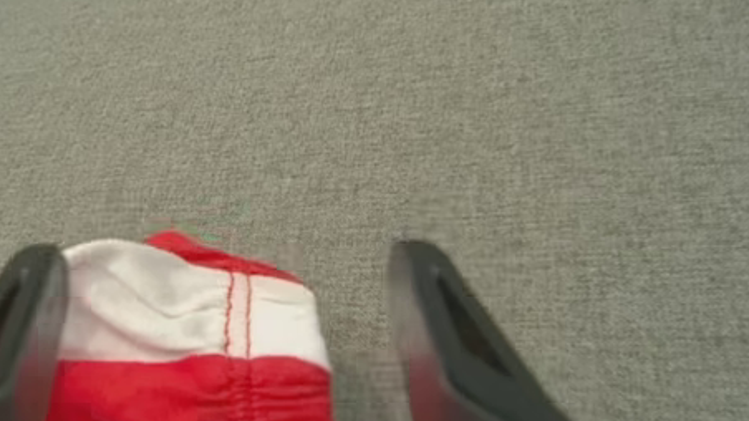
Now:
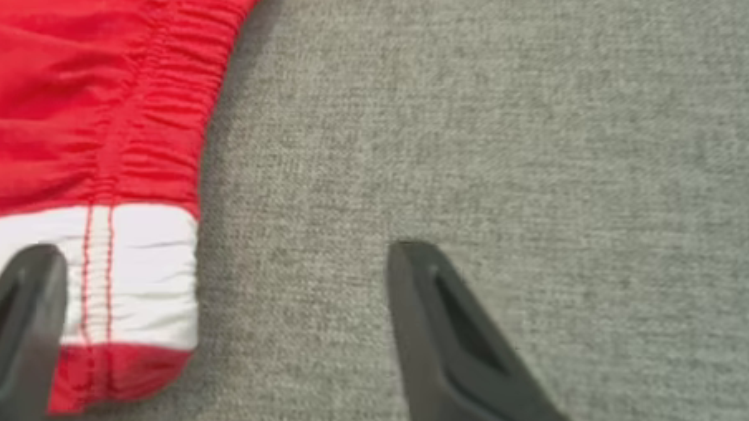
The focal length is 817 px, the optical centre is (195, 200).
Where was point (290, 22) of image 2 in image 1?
out of view
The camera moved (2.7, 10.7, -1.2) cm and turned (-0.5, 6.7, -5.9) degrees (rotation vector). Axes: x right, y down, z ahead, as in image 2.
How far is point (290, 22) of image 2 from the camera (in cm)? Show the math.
Match in image 1: out of view, so can't triangulate
Estimated depth: about 17.9 cm
